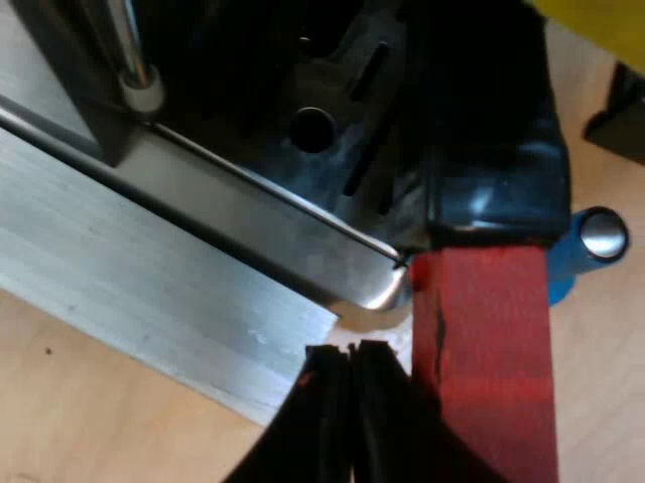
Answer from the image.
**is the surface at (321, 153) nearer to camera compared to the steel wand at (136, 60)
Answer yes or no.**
No.

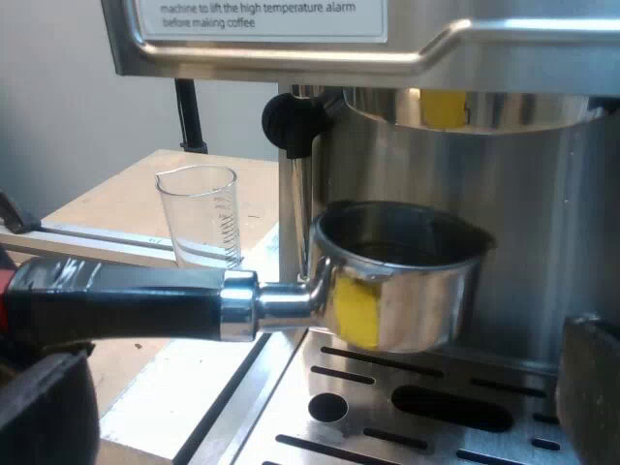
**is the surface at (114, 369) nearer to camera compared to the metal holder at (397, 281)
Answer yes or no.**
No.

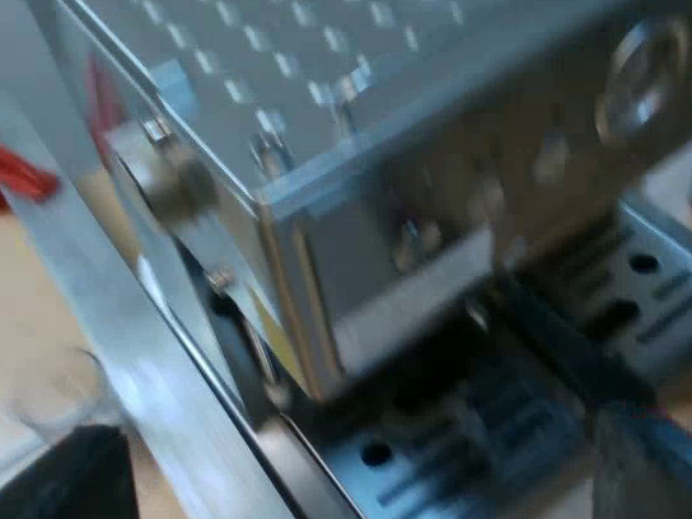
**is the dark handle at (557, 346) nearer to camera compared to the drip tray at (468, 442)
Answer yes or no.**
Yes.

